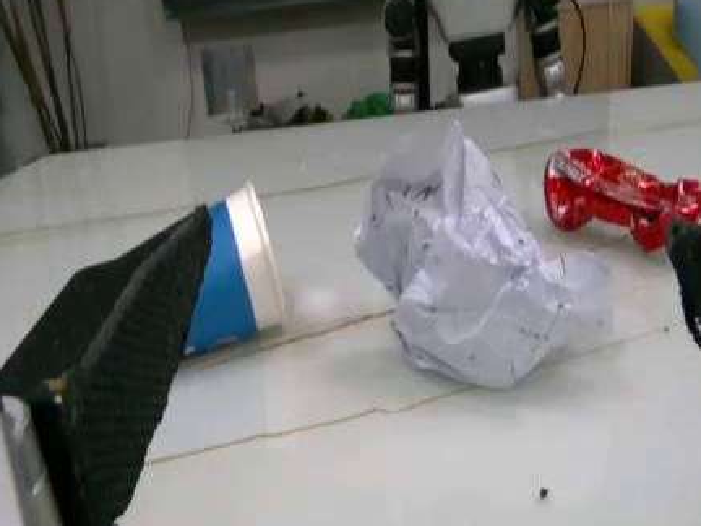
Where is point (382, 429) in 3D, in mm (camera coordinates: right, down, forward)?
(18, 69, 299)

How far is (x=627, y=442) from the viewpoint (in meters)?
0.26

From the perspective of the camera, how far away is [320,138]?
0.84 metres

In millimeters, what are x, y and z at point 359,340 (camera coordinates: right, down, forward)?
(6, 40, 375)

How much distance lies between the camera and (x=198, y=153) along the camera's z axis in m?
0.88

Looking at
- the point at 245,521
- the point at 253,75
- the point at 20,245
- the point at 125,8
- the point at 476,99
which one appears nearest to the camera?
the point at 245,521

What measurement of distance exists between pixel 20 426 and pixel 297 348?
308 millimetres

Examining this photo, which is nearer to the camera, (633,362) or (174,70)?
(633,362)

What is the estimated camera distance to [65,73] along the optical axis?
101.29 inches

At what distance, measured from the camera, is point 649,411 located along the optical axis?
275 mm

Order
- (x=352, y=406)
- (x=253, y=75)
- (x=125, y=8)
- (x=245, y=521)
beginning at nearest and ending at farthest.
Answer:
(x=245, y=521)
(x=352, y=406)
(x=253, y=75)
(x=125, y=8)

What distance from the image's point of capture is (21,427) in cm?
7.0

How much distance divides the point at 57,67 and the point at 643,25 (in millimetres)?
2691

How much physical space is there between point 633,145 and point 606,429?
44.7 cm

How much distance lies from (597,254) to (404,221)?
194 millimetres

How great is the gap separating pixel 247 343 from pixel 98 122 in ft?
8.73

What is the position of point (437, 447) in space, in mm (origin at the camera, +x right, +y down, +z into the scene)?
(46, 73, 282)

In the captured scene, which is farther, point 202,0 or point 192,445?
point 202,0

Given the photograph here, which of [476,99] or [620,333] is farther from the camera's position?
[476,99]

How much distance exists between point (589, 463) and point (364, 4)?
7.734 feet

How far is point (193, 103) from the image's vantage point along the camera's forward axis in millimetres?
2614

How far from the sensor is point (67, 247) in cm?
60.1

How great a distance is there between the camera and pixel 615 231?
449 mm
